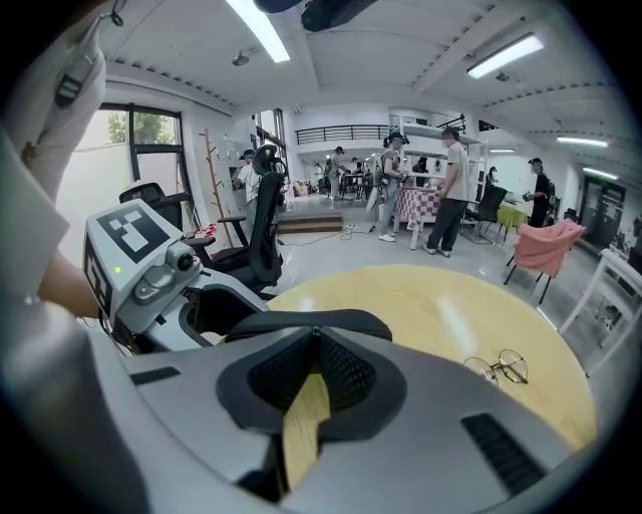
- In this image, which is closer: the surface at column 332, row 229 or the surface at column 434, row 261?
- the surface at column 434, row 261
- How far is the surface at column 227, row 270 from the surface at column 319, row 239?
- 1.75 meters
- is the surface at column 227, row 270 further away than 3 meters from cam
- no
